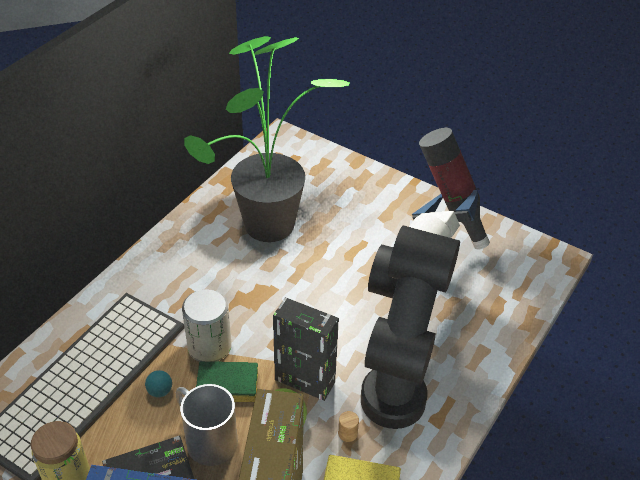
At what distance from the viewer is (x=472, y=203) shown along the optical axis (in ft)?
4.789

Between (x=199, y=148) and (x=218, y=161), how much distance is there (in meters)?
0.596

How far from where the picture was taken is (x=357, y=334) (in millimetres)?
1492

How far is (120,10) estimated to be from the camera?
58.85 inches

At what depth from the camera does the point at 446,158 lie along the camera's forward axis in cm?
146.7

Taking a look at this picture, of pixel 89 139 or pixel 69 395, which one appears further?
pixel 89 139

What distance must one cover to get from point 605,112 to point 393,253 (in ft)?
7.150

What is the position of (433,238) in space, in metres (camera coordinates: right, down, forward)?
(0.165, -0.002, 1.255)

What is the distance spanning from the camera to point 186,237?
1646 mm

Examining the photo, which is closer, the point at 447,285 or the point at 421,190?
the point at 447,285

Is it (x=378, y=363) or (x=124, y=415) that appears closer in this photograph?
(x=378, y=363)

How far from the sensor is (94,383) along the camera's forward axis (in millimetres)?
1390

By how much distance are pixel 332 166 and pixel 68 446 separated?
2.784 ft

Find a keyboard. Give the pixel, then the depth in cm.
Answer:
(85,378), 139.8 cm

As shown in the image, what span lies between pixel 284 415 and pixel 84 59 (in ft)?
2.381

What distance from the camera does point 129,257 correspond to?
1.607m

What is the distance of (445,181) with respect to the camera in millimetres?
1490

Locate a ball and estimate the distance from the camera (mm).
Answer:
(158, 383), 1364 mm

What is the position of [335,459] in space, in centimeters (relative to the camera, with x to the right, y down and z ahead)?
(2.3, 32.8, 129.2)
